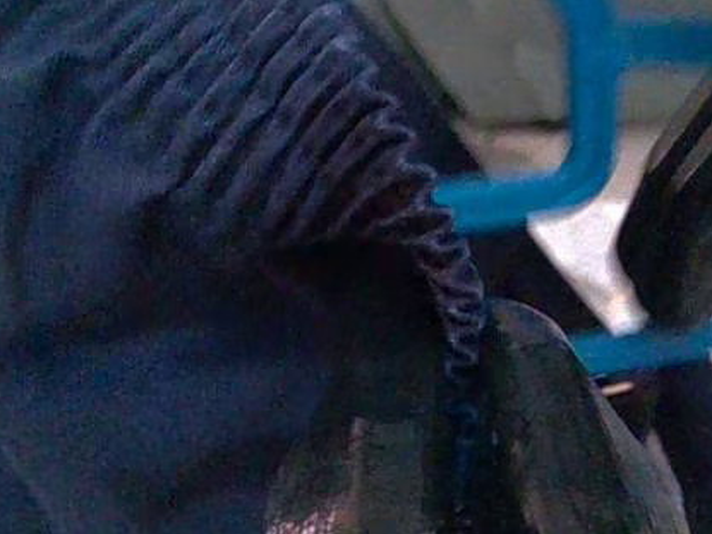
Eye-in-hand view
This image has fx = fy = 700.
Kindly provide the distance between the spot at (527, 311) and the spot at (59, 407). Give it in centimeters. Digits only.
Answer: 6.2
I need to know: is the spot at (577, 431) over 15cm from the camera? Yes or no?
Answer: No.
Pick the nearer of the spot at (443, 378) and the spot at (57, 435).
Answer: spot at (443, 378)
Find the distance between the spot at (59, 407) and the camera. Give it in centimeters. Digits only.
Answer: 9.3
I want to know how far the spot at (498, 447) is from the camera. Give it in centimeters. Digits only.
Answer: 6.3
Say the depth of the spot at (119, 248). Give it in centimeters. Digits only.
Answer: 8.5
